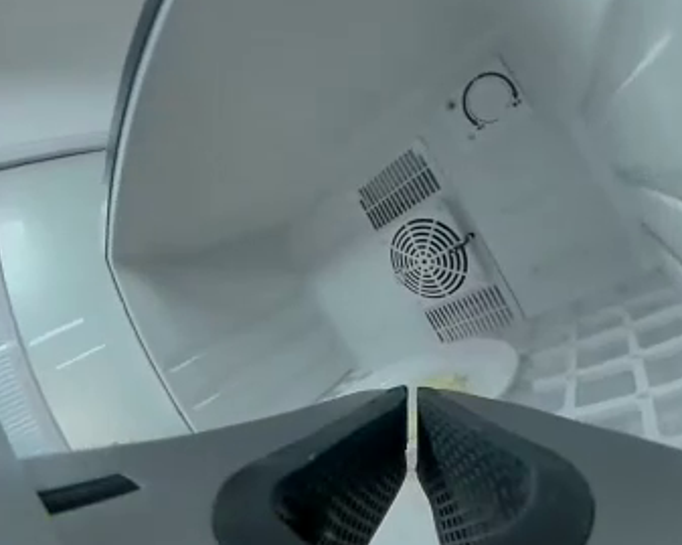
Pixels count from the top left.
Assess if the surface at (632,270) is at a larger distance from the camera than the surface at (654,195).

Yep

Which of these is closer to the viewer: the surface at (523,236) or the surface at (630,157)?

The surface at (630,157)

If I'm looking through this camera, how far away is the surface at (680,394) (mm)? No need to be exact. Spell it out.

Sixty-eight millimetres

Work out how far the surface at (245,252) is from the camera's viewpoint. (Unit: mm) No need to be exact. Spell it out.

Three hundred sixty-six millimetres

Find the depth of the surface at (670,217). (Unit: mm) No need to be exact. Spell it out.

Seventy millimetres

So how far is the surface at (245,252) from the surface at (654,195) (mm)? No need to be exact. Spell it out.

Three hundred seventy millimetres

